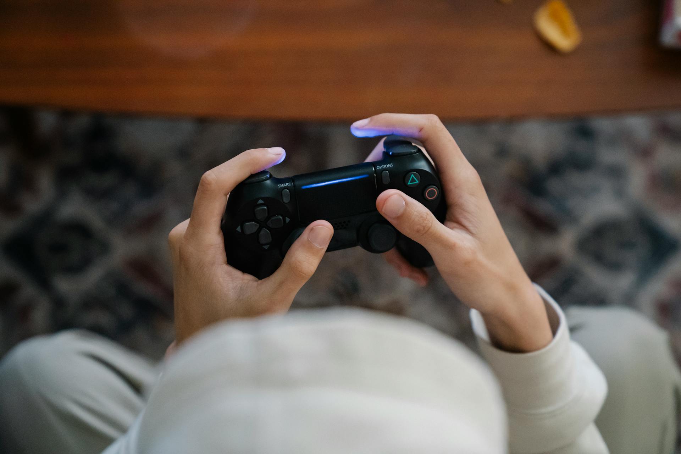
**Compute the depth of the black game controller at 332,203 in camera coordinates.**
53.8 cm

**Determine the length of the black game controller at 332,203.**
15.8 cm

